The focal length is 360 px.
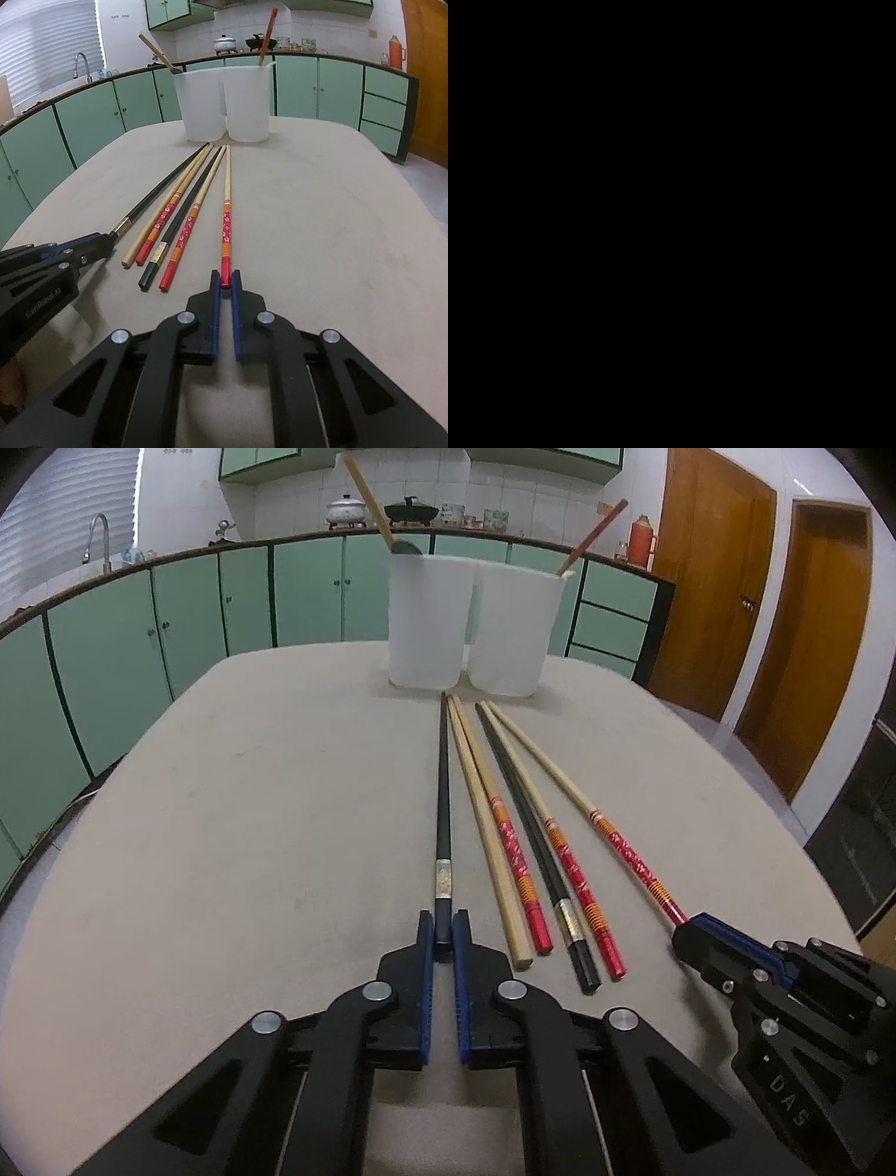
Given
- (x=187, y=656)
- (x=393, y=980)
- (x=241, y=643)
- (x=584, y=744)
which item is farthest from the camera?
(x=241, y=643)

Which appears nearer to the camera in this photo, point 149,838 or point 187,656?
point 149,838

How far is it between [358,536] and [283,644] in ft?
2.60

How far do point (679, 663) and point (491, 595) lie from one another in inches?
94.60

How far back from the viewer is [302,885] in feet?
0.46

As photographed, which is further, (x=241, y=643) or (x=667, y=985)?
(x=241, y=643)

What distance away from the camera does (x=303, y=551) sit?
1.44 m

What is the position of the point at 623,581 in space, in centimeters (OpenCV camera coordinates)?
(82.7, -110.1, 129.3)

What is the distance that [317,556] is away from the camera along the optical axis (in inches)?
57.44

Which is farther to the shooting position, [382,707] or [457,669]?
[457,669]

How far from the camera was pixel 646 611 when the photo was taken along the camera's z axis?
1.35 meters

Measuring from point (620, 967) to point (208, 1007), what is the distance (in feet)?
0.52

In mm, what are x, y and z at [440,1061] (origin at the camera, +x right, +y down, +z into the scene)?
(-2, 80, 95)

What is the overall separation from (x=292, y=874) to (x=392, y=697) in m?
0.19

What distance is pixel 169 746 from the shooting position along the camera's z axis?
214 mm

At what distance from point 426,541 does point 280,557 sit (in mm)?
834

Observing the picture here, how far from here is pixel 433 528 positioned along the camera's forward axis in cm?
131.6

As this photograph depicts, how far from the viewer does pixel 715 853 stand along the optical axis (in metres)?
0.18

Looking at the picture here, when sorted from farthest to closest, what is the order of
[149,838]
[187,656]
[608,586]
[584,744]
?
[608,586], [187,656], [584,744], [149,838]

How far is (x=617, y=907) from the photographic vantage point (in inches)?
5.88

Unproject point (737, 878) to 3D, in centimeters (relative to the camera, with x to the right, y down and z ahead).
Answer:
(18.4, 3.9, 17.0)

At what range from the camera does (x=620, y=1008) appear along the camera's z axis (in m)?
0.07
